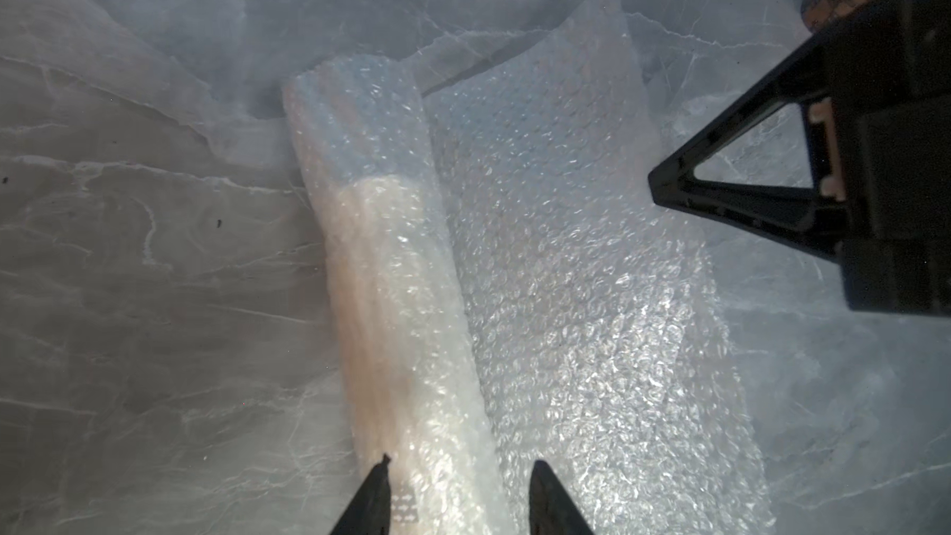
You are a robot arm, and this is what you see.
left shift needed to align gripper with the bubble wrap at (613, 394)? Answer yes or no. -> No.
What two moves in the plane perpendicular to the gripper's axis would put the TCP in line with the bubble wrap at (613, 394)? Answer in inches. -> Right by 3.7 in / down by 2.8 in.
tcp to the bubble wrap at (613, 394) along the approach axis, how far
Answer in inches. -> Approximately 4.2 in.
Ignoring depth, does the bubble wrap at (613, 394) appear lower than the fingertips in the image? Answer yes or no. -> No.
